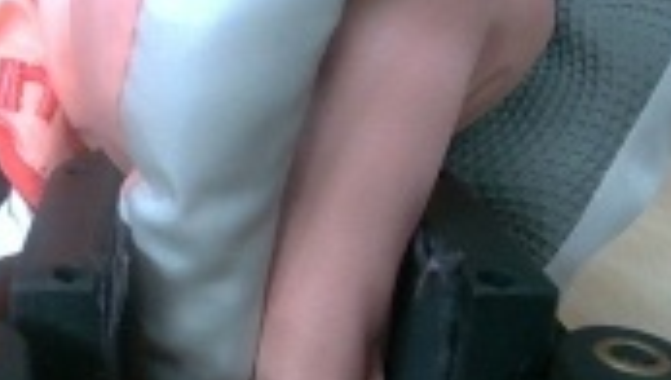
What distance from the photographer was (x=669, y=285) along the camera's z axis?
0.198 m

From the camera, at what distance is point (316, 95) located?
79mm

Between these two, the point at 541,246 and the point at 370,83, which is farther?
the point at 541,246

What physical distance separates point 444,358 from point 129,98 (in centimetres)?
3.7

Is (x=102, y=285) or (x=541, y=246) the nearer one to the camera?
(x=102, y=285)

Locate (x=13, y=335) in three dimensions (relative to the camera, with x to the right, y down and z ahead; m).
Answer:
(-0.026, 0.012, 0.065)

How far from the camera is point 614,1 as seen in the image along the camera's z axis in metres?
0.101

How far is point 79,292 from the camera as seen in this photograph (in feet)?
0.223

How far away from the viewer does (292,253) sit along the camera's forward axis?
0.081m

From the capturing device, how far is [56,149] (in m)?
0.092

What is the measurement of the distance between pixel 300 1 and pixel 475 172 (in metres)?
0.043

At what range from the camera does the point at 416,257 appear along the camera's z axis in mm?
85

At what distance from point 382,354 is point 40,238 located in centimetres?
3.7

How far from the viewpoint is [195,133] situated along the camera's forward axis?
0.071m

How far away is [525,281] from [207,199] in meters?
0.029

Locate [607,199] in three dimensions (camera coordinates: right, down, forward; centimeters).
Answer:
(3.1, 0.1, 10.6)

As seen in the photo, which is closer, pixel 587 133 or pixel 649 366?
pixel 649 366

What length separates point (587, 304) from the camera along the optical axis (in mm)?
197

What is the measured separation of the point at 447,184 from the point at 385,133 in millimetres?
19

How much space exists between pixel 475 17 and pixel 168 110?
0.031 metres

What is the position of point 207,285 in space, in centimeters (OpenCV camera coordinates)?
(-1.2, 0.9, 7.9)
